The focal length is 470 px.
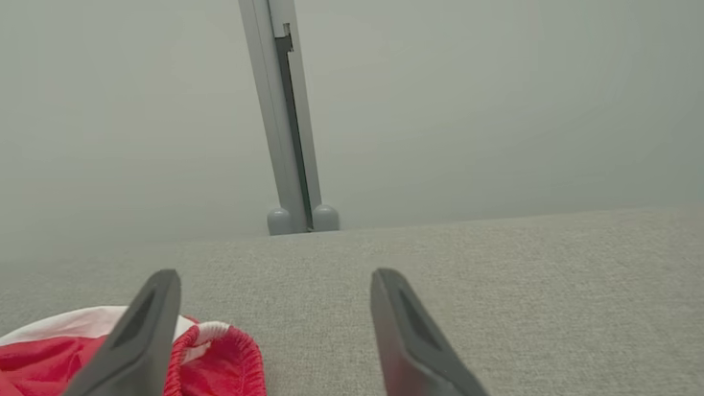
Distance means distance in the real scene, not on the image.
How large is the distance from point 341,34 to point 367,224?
0.281 meters

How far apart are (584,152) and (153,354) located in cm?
71.1

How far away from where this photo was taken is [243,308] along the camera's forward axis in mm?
304

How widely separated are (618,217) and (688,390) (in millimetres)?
185

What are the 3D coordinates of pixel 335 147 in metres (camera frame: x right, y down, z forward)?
(-0.027, -0.074, 0.700)

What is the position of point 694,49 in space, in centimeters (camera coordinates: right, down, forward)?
(39.8, -17.3, 63.5)

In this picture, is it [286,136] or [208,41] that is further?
[286,136]

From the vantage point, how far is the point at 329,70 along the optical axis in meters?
0.653

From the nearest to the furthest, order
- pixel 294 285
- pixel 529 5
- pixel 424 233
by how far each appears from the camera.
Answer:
pixel 294 285
pixel 424 233
pixel 529 5

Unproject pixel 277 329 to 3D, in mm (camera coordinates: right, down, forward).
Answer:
(-45, 80, 281)

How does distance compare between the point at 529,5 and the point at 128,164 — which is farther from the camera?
the point at 128,164

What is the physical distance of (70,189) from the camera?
0.734 metres

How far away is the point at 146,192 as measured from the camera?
73.6cm

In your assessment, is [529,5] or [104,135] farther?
[104,135]

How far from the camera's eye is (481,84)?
658mm

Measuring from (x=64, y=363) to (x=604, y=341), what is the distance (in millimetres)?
293

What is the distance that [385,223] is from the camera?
2.458ft

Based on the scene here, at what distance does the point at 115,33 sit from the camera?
63.0cm

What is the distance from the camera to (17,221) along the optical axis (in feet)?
2.505

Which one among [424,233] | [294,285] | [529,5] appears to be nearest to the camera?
[294,285]

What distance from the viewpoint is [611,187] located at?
2.345 feet

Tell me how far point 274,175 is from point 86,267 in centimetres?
36.4

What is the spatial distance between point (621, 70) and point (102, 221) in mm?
787
